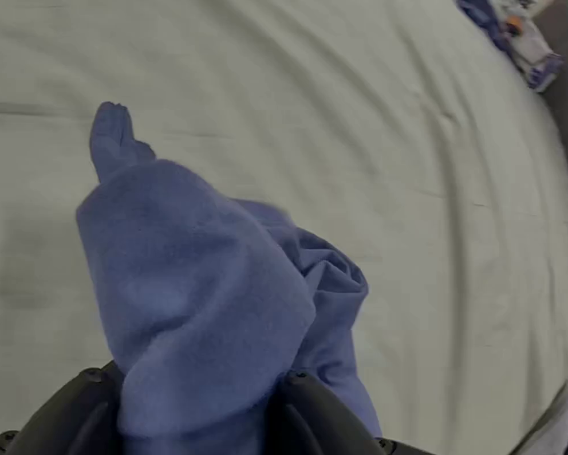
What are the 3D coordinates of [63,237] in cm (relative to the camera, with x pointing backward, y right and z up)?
(-15.9, -12.7, -0.6)

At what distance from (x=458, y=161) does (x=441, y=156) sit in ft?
0.14

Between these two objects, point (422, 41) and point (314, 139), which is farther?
point (422, 41)

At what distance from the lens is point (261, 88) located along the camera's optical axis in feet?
0.85

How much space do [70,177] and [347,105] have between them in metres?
0.25

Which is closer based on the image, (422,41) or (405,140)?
(405,140)

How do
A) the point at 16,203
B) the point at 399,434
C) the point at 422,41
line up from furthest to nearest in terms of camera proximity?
the point at 422,41 → the point at 399,434 → the point at 16,203

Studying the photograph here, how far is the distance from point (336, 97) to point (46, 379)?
326 mm

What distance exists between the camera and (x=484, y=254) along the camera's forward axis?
14.57 inches

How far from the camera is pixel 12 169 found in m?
0.15

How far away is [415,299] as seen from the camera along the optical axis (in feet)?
0.93

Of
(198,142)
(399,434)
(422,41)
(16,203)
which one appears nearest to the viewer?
(16,203)

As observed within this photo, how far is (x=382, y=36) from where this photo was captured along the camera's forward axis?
39.3cm

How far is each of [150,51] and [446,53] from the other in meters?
0.53

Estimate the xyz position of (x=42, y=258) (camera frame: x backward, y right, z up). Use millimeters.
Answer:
(-150, -137, -19)

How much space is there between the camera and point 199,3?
256 millimetres

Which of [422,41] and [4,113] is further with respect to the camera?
[422,41]

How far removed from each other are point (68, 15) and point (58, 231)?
0.623 ft

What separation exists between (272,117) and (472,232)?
0.28 metres

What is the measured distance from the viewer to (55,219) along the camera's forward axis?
0.16 meters

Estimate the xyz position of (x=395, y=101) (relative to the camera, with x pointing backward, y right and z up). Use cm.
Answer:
(-35.0, 13.4, 14.1)

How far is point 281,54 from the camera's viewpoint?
0.28 metres

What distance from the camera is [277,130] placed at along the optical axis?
253 mm
